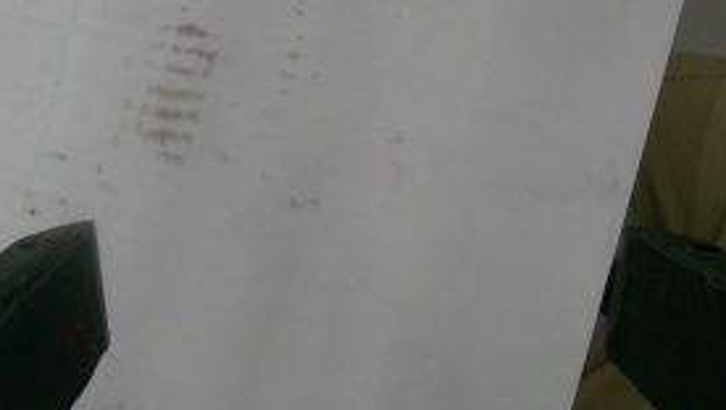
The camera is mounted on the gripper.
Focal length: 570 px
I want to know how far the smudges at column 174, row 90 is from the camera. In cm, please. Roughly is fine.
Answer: 29 centimetres
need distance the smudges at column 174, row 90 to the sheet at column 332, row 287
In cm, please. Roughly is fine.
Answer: 13 centimetres
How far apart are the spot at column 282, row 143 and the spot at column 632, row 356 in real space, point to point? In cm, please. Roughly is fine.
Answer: 22 centimetres
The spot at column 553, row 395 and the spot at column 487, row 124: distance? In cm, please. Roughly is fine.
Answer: 14 centimetres
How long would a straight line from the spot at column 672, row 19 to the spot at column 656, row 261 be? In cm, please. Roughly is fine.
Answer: 27 centimetres
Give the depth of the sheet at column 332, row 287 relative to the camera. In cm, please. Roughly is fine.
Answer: 29 centimetres
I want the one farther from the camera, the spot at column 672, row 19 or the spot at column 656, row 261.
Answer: The spot at column 672, row 19
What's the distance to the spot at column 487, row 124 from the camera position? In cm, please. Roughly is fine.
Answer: 30 centimetres
